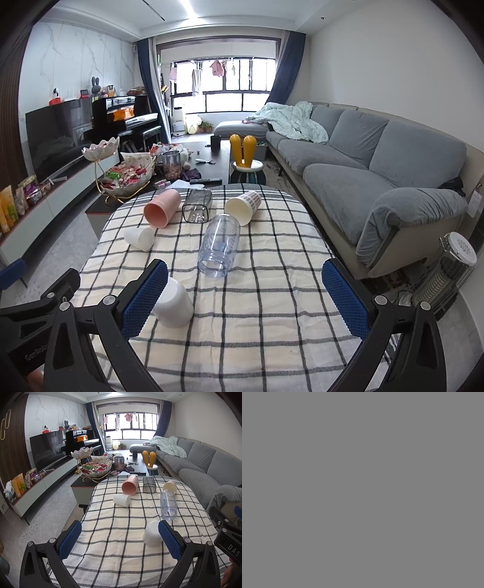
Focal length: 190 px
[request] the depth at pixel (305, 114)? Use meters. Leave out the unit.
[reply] 2.3
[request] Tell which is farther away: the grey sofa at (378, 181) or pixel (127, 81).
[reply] pixel (127, 81)
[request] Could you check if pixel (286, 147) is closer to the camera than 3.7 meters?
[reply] Yes
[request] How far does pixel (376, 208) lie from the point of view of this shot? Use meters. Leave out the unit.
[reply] 0.5
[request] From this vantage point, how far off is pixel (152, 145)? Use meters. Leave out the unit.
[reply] 2.7
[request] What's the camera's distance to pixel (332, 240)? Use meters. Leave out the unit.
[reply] 0.9
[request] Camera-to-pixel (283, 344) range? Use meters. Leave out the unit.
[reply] 0.2
